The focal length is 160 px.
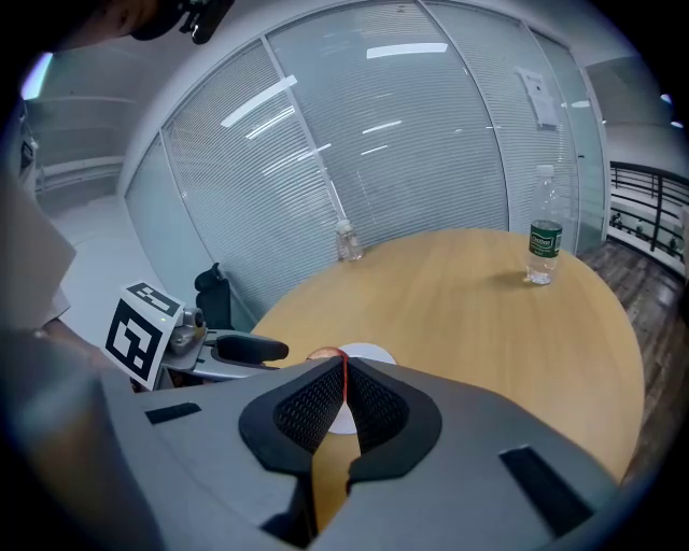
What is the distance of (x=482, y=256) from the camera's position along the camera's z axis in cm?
37.2

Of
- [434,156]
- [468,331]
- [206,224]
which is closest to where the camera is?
[468,331]

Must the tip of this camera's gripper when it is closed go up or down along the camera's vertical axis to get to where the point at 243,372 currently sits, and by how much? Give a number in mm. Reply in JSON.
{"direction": "down", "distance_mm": 35}

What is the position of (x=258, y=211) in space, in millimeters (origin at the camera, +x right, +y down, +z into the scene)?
(-527, -393, 881)

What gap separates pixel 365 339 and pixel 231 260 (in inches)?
45.72

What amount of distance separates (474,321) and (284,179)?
3.308 feet

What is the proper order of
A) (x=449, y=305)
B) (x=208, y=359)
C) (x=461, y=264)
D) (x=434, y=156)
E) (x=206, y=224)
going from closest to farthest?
(x=208, y=359), (x=449, y=305), (x=461, y=264), (x=434, y=156), (x=206, y=224)

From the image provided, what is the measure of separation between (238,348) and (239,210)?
1017mm

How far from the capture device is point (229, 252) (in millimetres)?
1009

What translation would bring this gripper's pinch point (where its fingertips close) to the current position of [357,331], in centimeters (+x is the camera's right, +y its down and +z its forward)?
(3.2, 6.2, 21.7)

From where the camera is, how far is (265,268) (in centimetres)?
104.8

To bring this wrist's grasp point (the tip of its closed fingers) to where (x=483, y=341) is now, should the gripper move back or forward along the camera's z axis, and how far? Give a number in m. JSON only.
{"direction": "forward", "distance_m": 0.084}

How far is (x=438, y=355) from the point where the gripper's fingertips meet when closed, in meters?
0.189

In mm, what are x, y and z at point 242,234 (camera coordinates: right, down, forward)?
(-676, -276, 947)

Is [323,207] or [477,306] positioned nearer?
[477,306]

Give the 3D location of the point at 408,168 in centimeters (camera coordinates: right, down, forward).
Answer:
(32.6, -56.2, 72.6)

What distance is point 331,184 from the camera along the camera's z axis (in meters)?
0.801

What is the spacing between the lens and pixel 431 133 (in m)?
0.630

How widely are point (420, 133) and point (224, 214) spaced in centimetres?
125.8

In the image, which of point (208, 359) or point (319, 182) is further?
point (319, 182)

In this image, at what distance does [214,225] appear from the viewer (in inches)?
36.48

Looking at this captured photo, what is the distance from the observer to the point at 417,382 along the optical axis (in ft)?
0.217

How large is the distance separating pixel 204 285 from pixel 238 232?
0.498m

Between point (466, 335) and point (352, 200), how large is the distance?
0.807m

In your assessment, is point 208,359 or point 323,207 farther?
point 323,207

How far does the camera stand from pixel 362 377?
82 mm

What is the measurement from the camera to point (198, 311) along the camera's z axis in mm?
145
